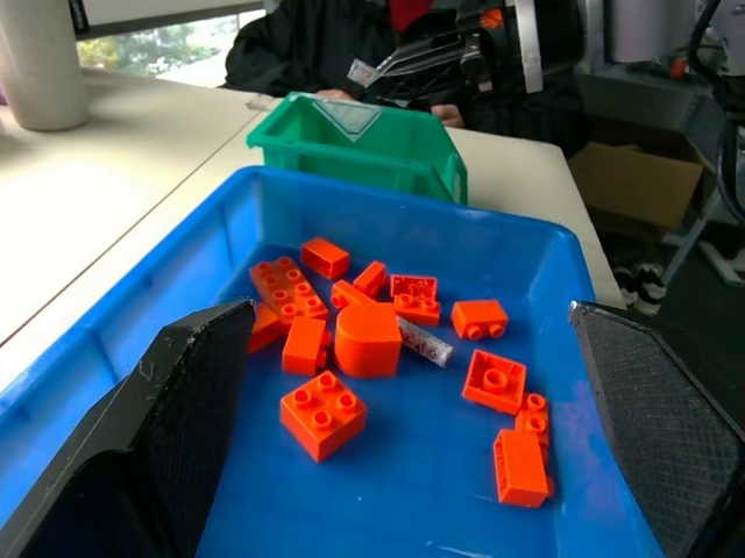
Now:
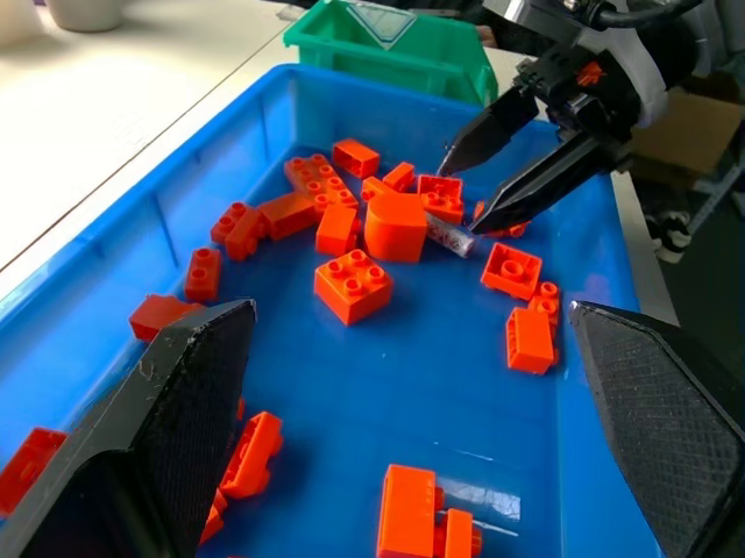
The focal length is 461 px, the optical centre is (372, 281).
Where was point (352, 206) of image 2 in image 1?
[321, 316]
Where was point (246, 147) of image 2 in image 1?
[206, 259]
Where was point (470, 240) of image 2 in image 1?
[449, 348]
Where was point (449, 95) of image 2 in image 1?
[418, 192]
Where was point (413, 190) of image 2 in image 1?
[386, 292]
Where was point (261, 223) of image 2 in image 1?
hidden
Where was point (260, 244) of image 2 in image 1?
hidden
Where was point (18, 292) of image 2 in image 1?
out of view
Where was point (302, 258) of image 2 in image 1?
[268, 380]
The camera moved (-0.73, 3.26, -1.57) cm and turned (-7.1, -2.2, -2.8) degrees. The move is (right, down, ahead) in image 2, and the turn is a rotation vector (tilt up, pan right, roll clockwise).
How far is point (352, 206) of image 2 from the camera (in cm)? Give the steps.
In image 1: (321, 316)
Lens distortion: small
Without the rotation = (321, 316) rotated by (7.1, 2.2, 2.8) degrees = (339, 257)
Parallax in y = 257 - 206 = 51 px
Pixels from centre = 257 - 281 = -24 px
Depth = (focal length * move down - pixels from centre * move ahead) / parallax = (461 * 3.26 - (-24) * (-1.57)) / 51 = (1502.86 - 37.68) / 51 = 1465.18 / 51 = 28.7 cm
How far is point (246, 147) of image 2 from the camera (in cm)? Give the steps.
In image 1: (206, 259)
Lens distortion: small
Without the rotation = (206, 259) rotated by (7.1, 2.2, 2.8) degrees = (226, 194)
Parallax in y = 194 - 147 = 47 px
Pixels from centre = 194 - 281 = -87 px
Depth = (focal length * move down - pixels from centre * move ahead) / parallax = (461 * 3.26 - (-87) * (-1.57)) / 47 = (1502.86 - 136.59) / 47 = 1366.27 / 47 = 29.1 cm
